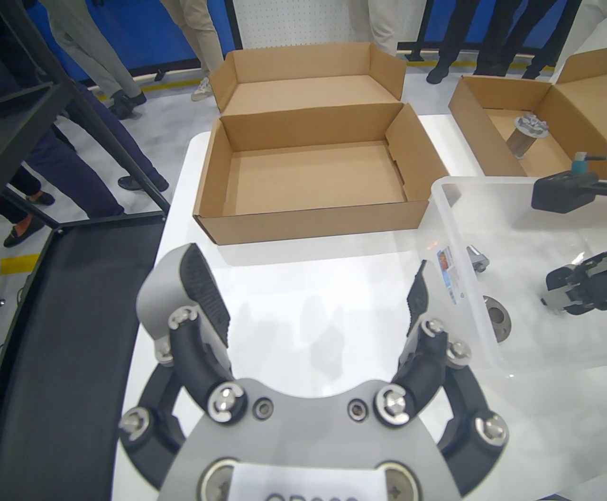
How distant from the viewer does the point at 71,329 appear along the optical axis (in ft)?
1.354

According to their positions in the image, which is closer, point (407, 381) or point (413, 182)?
point (407, 381)

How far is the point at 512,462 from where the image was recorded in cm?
19.9

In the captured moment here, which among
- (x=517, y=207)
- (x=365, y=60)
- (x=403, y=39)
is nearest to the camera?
(x=517, y=207)

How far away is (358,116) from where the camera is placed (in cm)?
38.2

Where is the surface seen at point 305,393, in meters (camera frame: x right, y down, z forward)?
(0.003, 0.150, 0.236)

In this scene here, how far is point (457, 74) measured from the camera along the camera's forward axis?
1.626 metres

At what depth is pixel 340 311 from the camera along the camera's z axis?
27.2cm

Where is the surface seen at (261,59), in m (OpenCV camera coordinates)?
(-0.088, -0.406, 0.461)

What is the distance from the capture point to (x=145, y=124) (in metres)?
1.400

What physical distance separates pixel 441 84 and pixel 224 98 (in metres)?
1.889

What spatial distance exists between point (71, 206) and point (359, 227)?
1527 millimetres

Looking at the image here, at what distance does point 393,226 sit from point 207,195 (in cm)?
25.3

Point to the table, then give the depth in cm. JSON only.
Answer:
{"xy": [185, 209], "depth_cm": 35.2}

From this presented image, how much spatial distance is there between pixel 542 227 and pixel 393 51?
4.763 feet

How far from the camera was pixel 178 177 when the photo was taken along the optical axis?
3.841 feet

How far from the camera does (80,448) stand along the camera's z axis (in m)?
0.307
